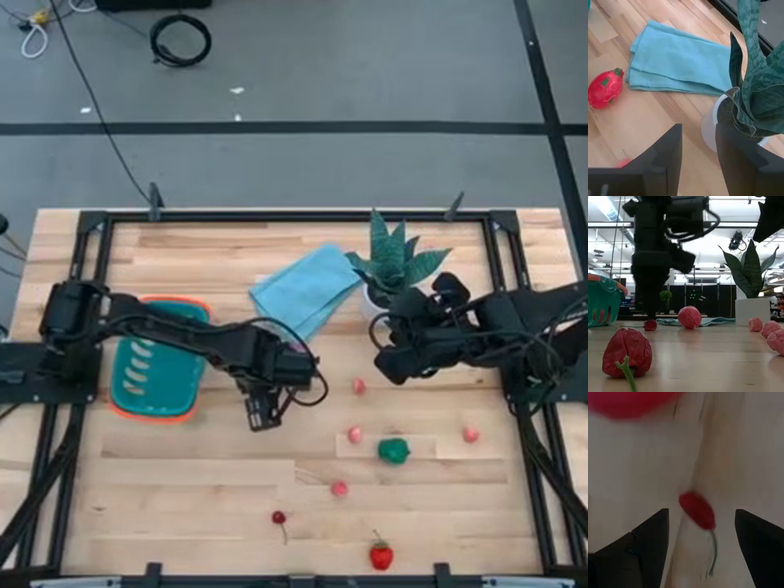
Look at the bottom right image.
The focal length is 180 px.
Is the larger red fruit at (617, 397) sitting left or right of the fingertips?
left

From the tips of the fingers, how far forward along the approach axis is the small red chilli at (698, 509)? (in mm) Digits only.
19

